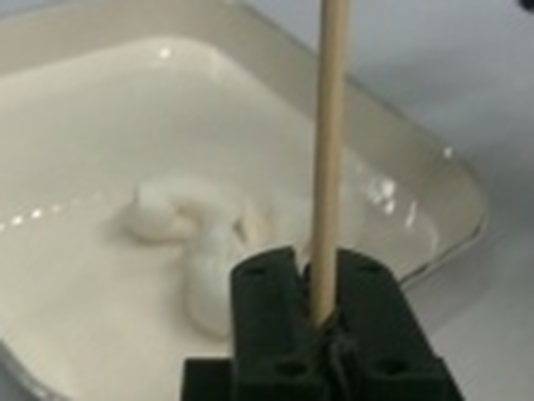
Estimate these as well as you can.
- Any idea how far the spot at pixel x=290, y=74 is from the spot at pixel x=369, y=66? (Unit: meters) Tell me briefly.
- That's roughly 0.051 m.
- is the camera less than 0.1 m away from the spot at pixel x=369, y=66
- no
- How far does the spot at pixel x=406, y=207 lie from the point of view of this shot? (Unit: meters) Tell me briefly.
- 0.249 m.
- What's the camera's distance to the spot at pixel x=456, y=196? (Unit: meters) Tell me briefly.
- It's roughly 0.240 m from the lens.
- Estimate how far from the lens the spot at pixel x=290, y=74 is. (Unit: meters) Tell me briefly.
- 0.277 m from the camera.
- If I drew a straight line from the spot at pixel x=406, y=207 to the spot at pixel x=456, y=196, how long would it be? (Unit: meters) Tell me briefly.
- 0.016 m or so.
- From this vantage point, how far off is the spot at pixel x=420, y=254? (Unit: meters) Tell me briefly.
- 0.234 m.
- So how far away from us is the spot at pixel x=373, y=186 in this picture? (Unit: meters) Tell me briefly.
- The spot at pixel x=373, y=186 sits about 0.254 m away.
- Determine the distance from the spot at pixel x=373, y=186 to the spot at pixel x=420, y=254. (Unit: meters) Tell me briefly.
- They're about 0.031 m apart.
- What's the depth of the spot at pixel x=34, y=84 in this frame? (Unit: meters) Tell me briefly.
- It's roughly 0.259 m from the lens.
